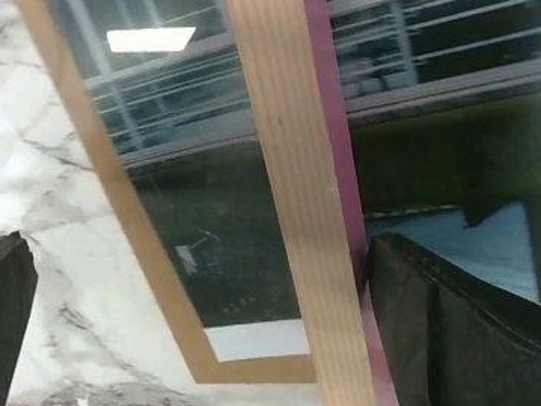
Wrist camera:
Tell me: pixel (39, 281) or pixel (366, 323), which is nearer the camera? Format: JSON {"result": "pixel (366, 323)"}
Tell me: pixel (12, 346) or pixel (20, 390), which is nearer the camera? Format: JSON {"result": "pixel (12, 346)"}
Tell me: pixel (30, 338) or pixel (386, 53), which is nearer the camera? Format: JSON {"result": "pixel (386, 53)"}
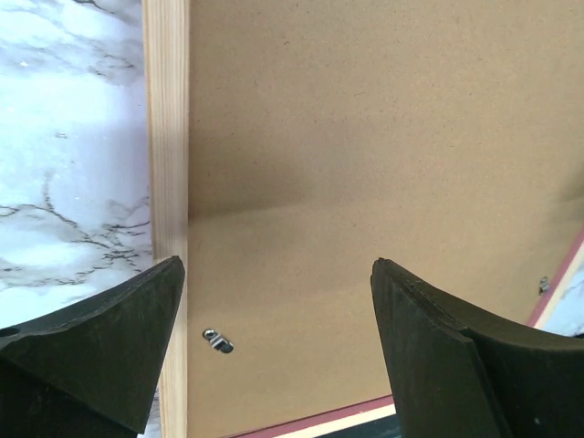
Tell me: pixel (27, 370) or pixel (126, 357), which is nearer the camera? Format: JSON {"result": "pixel (27, 370)"}
Tell me: pixel (65, 393) or pixel (53, 282), which is nearer the camera? Format: JSON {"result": "pixel (65, 393)"}
Tell me: pixel (244, 341) or pixel (565, 161), which is nearer the camera? Format: JSON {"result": "pixel (244, 341)"}
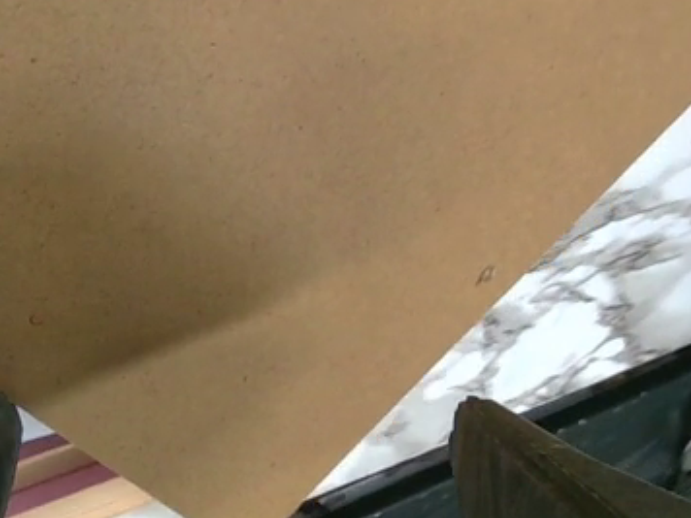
Tell me: pixel (540, 344) or pixel (464, 416), which is nearer the camera? Format: JSON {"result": "pixel (464, 416)"}
Tell me: pixel (497, 462) or pixel (639, 257), which is nearer the camera? Format: JSON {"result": "pixel (497, 462)"}
Tell me: pixel (129, 443) or pixel (49, 84), which is nearer the camera? Format: JSON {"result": "pixel (49, 84)"}
